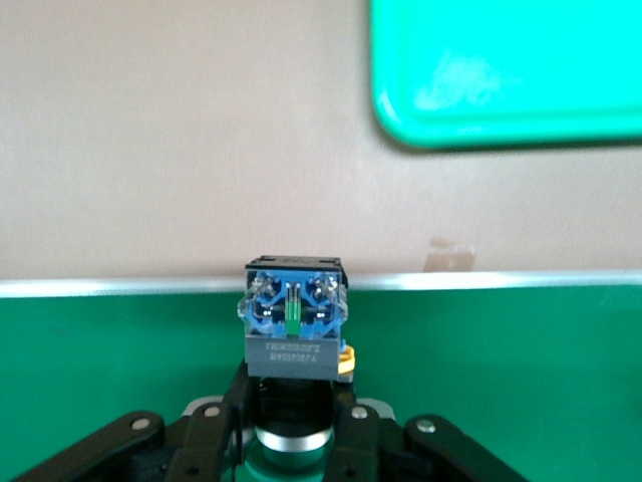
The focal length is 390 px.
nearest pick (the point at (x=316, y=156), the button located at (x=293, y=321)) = the button located at (x=293, y=321)
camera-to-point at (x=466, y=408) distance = 176 millimeters
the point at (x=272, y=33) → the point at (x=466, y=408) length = 234 millimeters
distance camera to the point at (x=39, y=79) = 249 millimeters
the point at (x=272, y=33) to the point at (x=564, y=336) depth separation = 67 millimeters
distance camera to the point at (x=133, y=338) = 183 millimeters
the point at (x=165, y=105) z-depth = 246 millimeters
